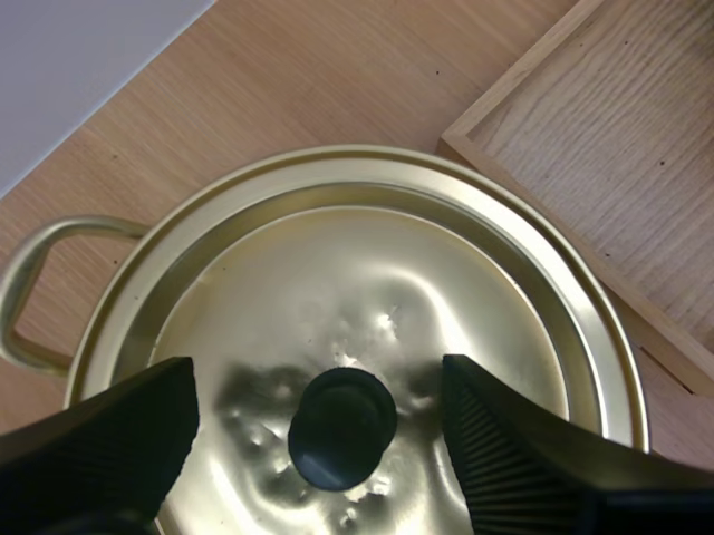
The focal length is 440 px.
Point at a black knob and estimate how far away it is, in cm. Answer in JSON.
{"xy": [343, 428], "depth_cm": 10.1}
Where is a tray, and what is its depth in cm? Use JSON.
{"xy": [625, 145], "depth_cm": 20.1}
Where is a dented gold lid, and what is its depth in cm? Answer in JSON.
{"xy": [334, 280], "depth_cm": 13.6}
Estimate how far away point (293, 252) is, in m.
0.14
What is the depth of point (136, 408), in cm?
8.9
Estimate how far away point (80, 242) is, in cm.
21.7
